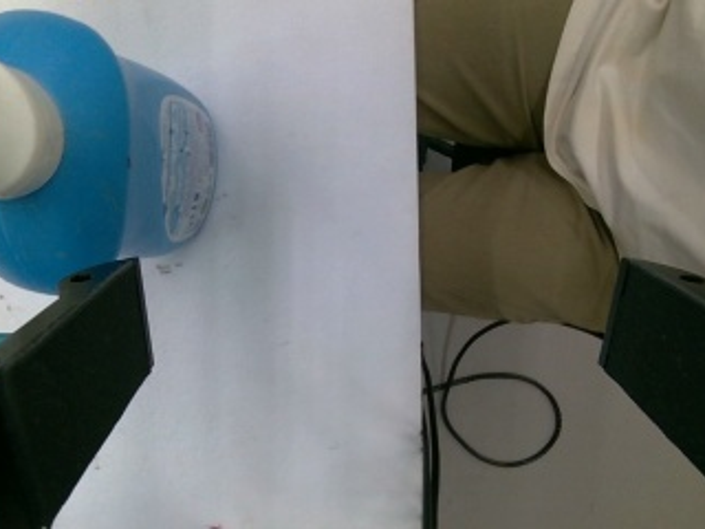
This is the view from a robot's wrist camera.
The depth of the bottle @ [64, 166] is 12 cm.
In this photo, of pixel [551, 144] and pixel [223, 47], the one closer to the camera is pixel [223, 47].
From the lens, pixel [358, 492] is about 34 cm away.
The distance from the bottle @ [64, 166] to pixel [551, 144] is 42 cm.
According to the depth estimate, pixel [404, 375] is 33 cm from the camera.
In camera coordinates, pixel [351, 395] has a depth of 32 cm.
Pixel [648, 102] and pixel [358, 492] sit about 36 cm from each other.
